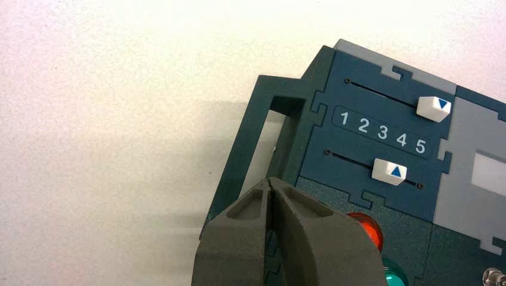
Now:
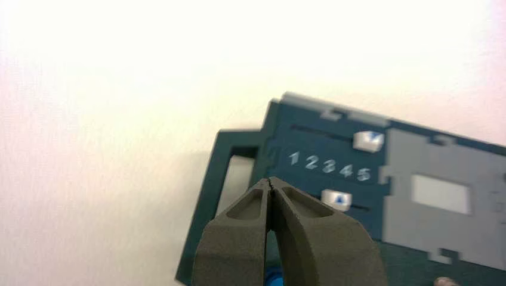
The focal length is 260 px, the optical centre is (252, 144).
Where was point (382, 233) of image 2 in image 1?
[434, 214]
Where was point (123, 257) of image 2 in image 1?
[133, 206]
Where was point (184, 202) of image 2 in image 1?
[202, 155]
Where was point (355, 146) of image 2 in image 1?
[419, 111]
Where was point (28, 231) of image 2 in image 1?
[30, 167]
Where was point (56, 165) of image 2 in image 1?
[61, 98]
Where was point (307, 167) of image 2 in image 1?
[360, 129]
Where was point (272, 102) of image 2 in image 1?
[324, 48]
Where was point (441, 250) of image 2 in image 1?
[494, 239]
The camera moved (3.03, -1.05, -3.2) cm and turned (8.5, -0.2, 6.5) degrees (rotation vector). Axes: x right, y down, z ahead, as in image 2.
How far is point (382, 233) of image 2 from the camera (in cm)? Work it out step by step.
Same point in image 1: (434, 214)
Lens distortion: small
Without the rotation = (434, 214) rotated by (-8.5, 0.2, -6.5) degrees = (453, 235)
Shift in x = 453 - 382 = 71 px
Pixels from centre = 453 - 252 = 201 px
Depth = (focal length · move right - pixels from centre · move ahead) / shift = (260 · 3.03 - 201 · (-3.2)) / 71 = (787.8 - (-643.2)) / 71 = 1431 / 71 = 20.2 cm
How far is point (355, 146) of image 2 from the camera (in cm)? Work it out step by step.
Same point in image 1: (419, 111)
Lens distortion: small
Without the rotation = (419, 111) rotated by (-8.5, 0.2, -6.5) degrees = (416, 131)
Shift in x = 416 - 355 = 61 px
Pixels from centre = 416 - 252 = 164 px
Depth = (focal length · move right - pixels from centre · move ahead) / shift = (260 · 3.03 - 164 · (-3.2)) / 61 = (787.8 - (-524.8)) / 61 = 1312.6 / 61 = 21.5 cm
